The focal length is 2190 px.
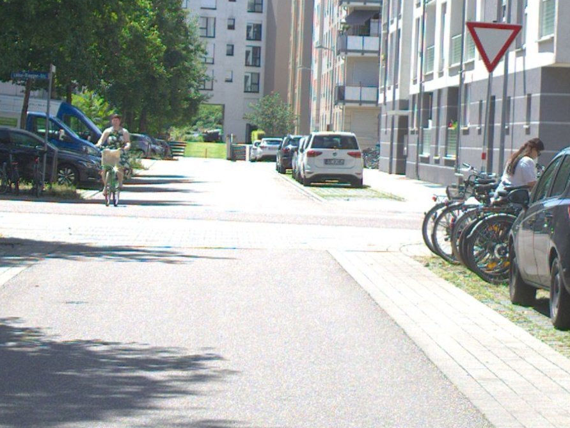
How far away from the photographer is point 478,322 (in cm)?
1755

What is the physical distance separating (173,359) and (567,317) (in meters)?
4.92

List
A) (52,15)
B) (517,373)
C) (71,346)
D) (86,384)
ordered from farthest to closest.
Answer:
(52,15), (71,346), (517,373), (86,384)

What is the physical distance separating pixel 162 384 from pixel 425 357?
228 cm

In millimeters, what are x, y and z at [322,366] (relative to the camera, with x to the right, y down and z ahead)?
(241, 966, 14057)

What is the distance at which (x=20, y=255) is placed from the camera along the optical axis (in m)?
25.2

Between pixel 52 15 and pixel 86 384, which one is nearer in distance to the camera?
pixel 86 384

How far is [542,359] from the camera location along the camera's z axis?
14.8m

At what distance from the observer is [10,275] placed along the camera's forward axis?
856 inches

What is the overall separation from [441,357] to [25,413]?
397cm

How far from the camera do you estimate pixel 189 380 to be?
519 inches

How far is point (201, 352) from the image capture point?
589 inches

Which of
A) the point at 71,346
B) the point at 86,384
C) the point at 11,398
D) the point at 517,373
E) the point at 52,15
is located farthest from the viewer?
the point at 52,15

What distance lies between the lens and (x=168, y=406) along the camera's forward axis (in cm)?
1197

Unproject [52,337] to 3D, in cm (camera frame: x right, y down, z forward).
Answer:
(-166, 88, 1565)

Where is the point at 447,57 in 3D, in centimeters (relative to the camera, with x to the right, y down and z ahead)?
(577, -551, 7791)

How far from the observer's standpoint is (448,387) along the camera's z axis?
13022 millimetres

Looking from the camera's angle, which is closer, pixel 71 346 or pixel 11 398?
pixel 11 398

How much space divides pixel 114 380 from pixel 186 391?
65 cm

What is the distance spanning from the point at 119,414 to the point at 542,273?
8548 millimetres

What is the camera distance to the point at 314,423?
11464 mm

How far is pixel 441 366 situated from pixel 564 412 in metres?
2.15

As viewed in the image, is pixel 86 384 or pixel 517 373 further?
pixel 517 373
